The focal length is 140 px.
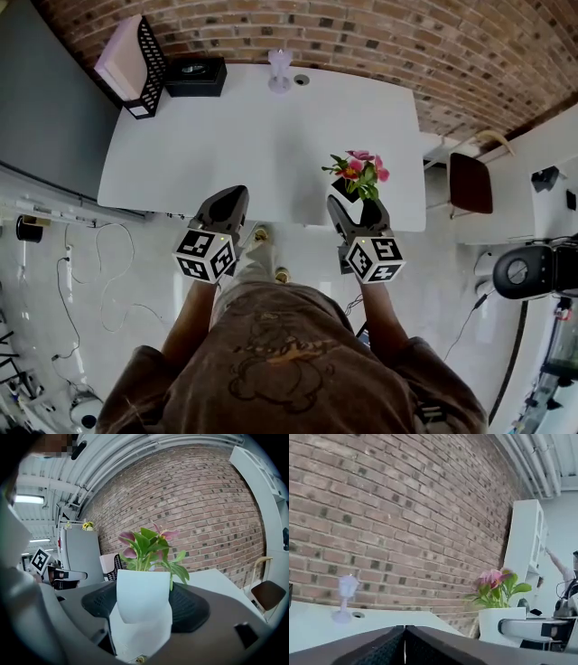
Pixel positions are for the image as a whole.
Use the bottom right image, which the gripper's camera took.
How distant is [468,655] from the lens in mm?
66

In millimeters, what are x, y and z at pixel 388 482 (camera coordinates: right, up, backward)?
(-217, 339, -651)

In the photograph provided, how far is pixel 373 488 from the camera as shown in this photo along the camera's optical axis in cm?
60.7

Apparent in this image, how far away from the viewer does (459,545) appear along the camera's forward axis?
1047mm

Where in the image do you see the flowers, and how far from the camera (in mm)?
(499, 585), 243 mm

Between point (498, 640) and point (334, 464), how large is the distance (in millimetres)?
788

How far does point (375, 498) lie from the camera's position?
2.033 feet

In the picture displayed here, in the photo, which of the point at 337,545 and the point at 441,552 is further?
the point at 441,552

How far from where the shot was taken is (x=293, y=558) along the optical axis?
15.91 inches

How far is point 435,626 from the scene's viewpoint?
2.283ft

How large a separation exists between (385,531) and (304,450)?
53.4cm

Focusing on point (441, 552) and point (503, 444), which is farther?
point (503, 444)

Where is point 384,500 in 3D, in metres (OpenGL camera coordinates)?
(-0.234, 0.243, -0.649)

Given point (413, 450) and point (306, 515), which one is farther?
point (413, 450)

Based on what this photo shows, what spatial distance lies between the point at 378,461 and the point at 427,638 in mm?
762

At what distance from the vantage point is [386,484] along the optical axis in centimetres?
64.5

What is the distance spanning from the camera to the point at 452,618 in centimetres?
110.3

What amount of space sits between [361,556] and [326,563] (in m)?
0.162
